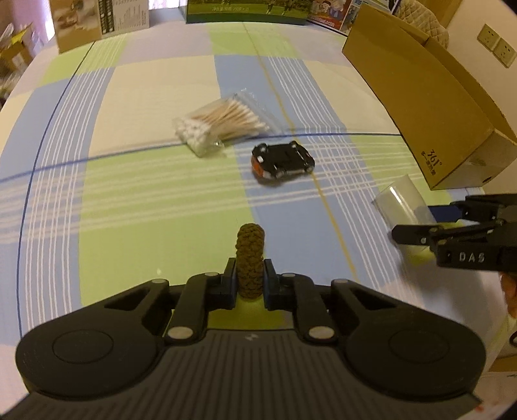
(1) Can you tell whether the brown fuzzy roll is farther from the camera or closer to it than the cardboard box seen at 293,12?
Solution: closer
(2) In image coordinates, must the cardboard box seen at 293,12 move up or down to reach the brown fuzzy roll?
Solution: down
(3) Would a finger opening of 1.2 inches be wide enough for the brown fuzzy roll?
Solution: yep
